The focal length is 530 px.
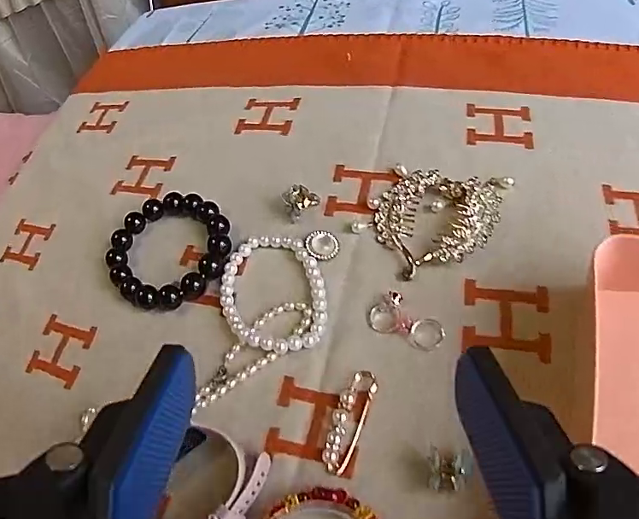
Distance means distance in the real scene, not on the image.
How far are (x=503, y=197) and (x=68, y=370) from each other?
0.285m

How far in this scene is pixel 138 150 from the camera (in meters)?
0.401

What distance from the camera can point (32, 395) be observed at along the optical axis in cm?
28.4

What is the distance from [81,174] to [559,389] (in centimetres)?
38.3

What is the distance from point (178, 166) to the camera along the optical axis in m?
0.378

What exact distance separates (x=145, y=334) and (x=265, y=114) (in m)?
0.194

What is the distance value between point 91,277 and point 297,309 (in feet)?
0.492

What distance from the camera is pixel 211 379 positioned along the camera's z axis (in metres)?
0.270

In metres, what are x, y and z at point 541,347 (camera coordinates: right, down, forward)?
(0.109, 0.045, 0.240)

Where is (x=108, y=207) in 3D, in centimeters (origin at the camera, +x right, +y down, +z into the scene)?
(-15.9, -3.7, 36.8)

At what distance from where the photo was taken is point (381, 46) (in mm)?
416

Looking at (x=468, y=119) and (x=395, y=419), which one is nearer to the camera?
(x=395, y=419)

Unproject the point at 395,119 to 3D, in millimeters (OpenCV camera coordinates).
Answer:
(54, -98, 357)

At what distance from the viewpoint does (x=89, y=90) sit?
1.586 feet

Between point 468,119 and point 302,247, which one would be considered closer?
point 302,247

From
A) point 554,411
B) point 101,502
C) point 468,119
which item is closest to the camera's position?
point 101,502

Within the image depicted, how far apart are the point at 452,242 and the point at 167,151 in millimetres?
236

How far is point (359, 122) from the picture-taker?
364 millimetres

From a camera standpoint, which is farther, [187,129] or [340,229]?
[187,129]

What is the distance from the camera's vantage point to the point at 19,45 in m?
1.289

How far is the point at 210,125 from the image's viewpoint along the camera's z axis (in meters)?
0.399

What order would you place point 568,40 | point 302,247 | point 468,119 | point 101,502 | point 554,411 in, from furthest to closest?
point 568,40 → point 468,119 → point 302,247 → point 554,411 → point 101,502

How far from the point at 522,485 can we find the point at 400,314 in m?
0.193
